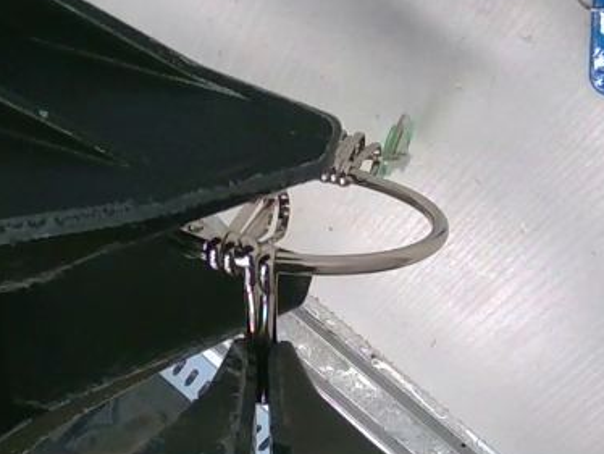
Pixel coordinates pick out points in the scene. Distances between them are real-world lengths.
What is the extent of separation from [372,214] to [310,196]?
0.04 metres

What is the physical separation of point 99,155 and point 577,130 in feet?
0.80

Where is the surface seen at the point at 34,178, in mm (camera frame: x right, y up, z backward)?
(-44, 8, -103)

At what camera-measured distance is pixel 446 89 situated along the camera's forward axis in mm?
303

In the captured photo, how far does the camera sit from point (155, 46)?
0.385 ft

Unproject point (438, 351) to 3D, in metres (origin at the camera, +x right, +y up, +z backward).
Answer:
(0.075, -0.068, -0.344)

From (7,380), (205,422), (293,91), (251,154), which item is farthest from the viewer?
(293,91)

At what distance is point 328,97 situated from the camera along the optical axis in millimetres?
324

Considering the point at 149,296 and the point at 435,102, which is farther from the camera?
the point at 435,102

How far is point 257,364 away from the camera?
0.403 ft

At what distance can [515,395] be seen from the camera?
13.21 inches

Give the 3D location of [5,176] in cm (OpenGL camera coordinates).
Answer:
(-4.9, 0.8, -10.2)

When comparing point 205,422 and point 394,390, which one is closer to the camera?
point 205,422

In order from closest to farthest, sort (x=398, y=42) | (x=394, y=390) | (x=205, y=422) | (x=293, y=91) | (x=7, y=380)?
(x=205, y=422) → (x=7, y=380) → (x=398, y=42) → (x=293, y=91) → (x=394, y=390)

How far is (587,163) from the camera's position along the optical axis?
0.29 metres

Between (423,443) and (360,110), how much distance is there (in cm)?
19.7

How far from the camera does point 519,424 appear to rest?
0.34m

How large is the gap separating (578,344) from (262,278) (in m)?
0.24

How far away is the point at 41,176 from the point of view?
0.338 ft

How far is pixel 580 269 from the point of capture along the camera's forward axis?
305mm

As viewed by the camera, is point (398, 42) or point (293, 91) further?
point (293, 91)

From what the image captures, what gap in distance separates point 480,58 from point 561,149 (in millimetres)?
55

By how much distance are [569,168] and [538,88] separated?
0.129 ft
